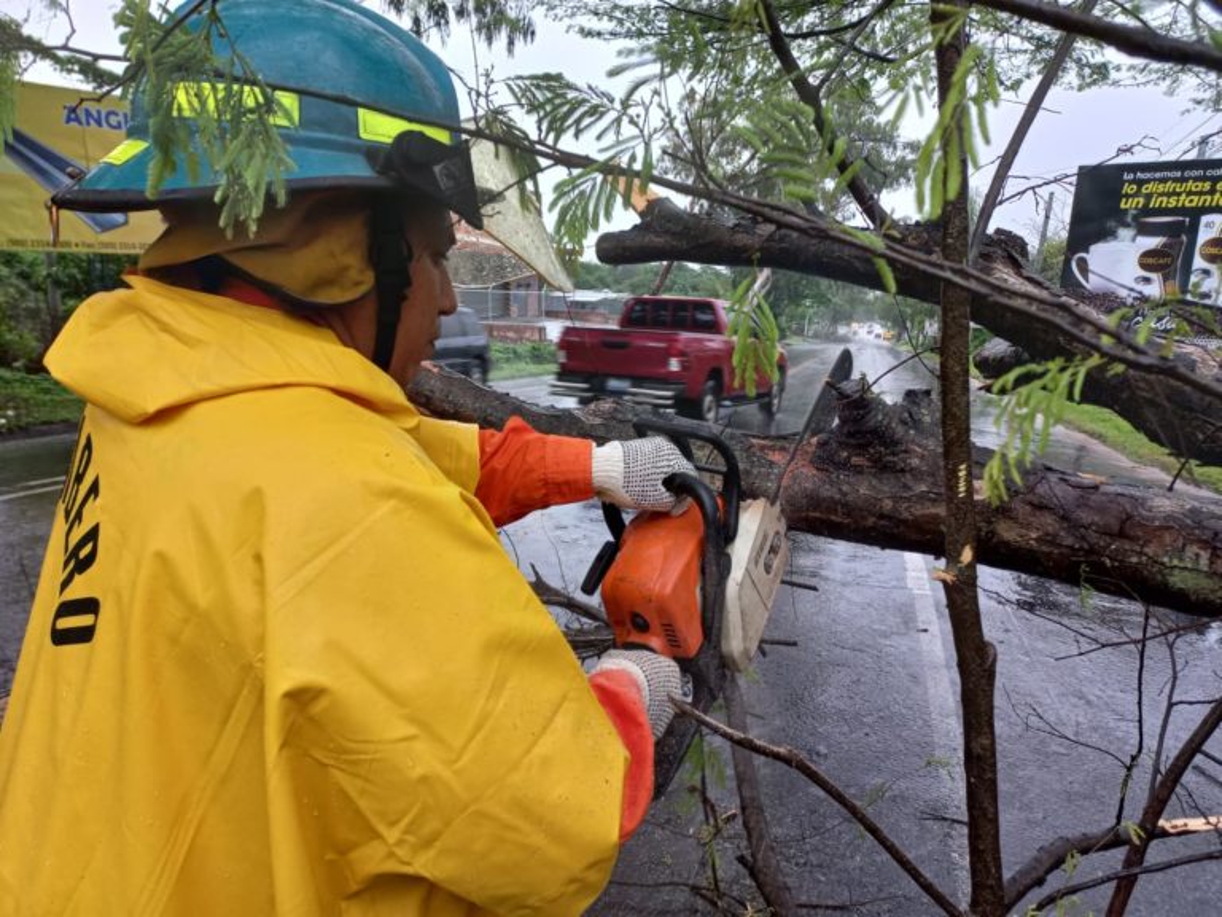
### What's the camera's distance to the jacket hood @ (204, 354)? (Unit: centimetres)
71.5 cm

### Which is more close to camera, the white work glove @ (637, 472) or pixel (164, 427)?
pixel (164, 427)

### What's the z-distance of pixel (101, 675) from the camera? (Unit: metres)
0.692 m

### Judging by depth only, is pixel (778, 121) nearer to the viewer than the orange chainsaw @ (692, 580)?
yes

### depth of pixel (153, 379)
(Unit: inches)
27.7 in

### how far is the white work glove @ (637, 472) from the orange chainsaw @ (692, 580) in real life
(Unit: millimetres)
155 mm

